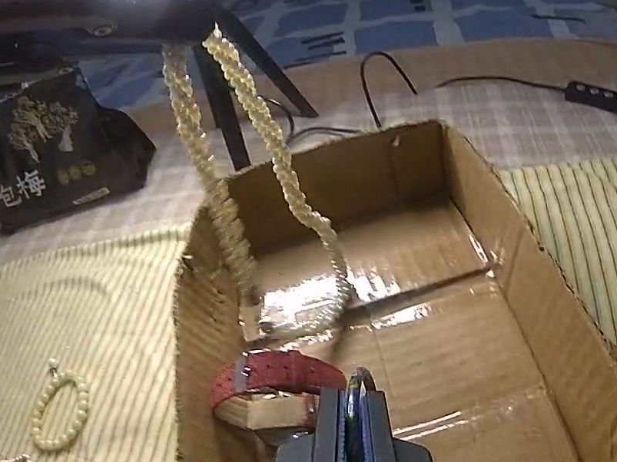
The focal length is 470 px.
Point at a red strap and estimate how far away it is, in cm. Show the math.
Pixel: (298, 372)
Edges: (212, 384), (332, 365)
Size in pixels = √((332 - 212)² + (384 - 365)²) = 121 px
Real size ≈ 5.6 cm
Distance from the camera = focal length × real size / size in pixels = 470 × 5.6 / 121 = 21.8 cm
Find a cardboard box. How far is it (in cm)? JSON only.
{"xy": [494, 368], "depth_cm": 23.6}
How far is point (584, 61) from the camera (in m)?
0.426
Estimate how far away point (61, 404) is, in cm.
29.0
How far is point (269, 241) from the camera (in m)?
0.327
